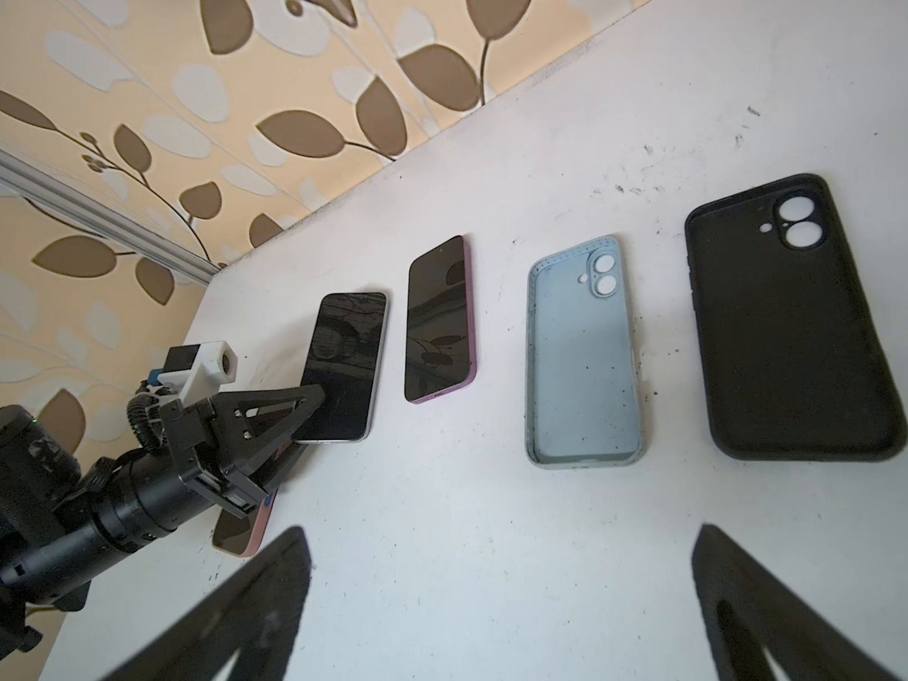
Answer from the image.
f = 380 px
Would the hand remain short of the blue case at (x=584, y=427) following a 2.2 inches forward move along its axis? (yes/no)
Yes.
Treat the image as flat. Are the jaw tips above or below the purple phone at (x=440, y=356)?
Below.
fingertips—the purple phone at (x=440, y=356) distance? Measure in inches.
9.3 inches.
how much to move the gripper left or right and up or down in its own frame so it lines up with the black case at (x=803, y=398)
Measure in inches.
Right 5.8 inches, down 0.9 inches.
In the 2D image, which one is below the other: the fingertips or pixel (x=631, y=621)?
Pixel (x=631, y=621).
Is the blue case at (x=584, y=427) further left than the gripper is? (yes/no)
No.
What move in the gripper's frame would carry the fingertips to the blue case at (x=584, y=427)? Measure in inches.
Right 2.1 inches, down 2.7 inches, forward 5.0 inches.
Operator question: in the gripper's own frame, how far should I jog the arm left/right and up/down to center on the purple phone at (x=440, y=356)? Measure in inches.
Left 1.9 inches, down 2.9 inches.
